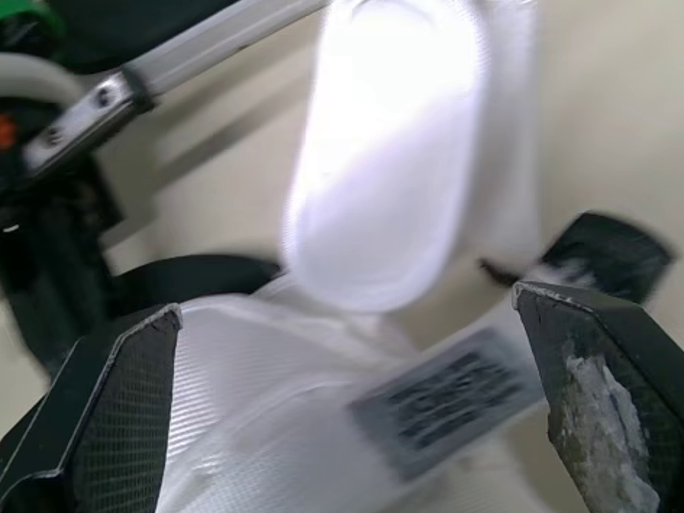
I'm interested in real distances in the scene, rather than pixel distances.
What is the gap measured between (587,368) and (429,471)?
0.039m

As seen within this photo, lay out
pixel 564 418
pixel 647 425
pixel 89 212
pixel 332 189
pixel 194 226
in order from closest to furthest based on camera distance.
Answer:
1. pixel 647 425
2. pixel 564 418
3. pixel 332 189
4. pixel 89 212
5. pixel 194 226

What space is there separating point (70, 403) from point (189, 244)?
0.180 m

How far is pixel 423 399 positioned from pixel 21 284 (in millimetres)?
131

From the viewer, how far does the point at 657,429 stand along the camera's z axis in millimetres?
67

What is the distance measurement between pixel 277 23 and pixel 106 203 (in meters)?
0.134

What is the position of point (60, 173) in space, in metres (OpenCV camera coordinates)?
(-0.087, -0.026, 0.170)

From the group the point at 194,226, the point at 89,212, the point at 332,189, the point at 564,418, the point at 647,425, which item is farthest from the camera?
the point at 194,226

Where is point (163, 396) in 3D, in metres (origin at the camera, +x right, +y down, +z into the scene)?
(-0.030, 0.024, 0.093)

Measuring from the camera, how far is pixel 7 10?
0.190 meters

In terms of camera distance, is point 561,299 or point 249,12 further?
point 249,12

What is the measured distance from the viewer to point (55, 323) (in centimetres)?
16.9

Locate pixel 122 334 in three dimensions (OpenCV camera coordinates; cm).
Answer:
(-3.1, 1.1, 7.9)

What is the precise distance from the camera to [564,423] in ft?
0.291

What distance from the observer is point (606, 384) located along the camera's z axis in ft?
0.248

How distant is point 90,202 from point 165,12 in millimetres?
127

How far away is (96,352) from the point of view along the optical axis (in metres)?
0.074

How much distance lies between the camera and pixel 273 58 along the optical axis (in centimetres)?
28.4

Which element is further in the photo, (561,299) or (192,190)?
(192,190)

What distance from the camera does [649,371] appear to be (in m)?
0.069

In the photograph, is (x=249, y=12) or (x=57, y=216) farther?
(x=249, y=12)

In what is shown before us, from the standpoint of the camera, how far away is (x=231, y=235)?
239mm

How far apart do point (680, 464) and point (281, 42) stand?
10.58 inches
